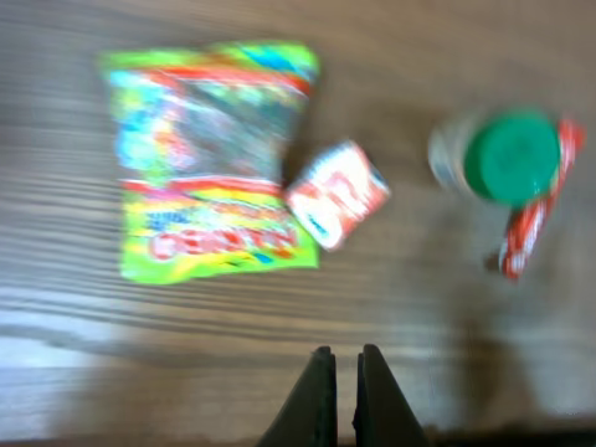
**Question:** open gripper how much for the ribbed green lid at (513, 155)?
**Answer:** Probably around 7 cm.

